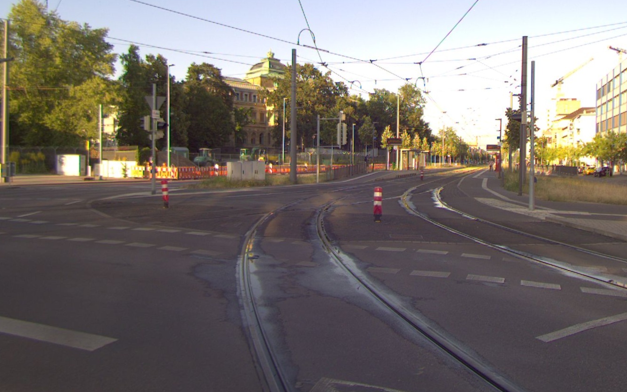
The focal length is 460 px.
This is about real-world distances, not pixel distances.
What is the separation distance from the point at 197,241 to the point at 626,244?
7.54m

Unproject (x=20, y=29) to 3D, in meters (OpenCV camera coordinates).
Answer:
(-38.27, -21.31, 65.48)

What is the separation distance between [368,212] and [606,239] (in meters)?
5.76

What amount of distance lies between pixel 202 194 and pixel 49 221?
7780mm

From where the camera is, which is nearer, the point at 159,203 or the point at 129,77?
the point at 159,203

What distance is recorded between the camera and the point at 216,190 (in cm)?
2015

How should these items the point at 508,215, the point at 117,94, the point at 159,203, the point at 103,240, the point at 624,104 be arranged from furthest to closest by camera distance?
the point at 624,104, the point at 117,94, the point at 159,203, the point at 508,215, the point at 103,240

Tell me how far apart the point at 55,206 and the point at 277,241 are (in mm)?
8272

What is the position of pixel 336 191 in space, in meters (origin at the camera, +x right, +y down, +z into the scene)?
(1.05, -0.19, 19.92)

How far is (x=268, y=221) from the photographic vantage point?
1096cm

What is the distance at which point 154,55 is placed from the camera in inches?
3209

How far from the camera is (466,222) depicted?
10479mm

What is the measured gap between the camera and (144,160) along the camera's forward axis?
142 feet

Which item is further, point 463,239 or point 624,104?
point 624,104

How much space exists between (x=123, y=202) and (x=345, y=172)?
24119 mm

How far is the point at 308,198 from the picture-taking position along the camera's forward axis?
1658 cm

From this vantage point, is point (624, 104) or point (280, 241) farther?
point (624, 104)

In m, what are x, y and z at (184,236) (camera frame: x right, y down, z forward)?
(-2.29, 0.69, 8.85)

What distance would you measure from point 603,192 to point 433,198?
27.7 feet

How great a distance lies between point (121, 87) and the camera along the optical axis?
62726 millimetres

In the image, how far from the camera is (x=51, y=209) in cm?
1292

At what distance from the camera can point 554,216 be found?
10.9m

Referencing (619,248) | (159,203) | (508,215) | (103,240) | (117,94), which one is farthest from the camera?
(117,94)
